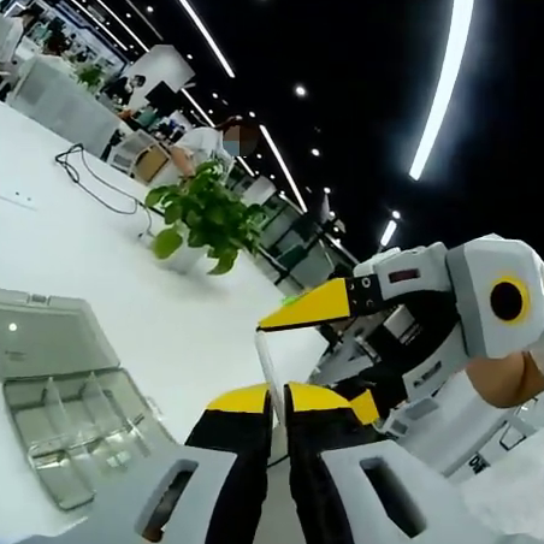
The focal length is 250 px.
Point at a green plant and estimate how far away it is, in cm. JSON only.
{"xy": [220, 224], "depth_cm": 62.9}
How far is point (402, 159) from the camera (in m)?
2.912
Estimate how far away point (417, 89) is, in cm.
185.3
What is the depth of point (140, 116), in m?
2.671
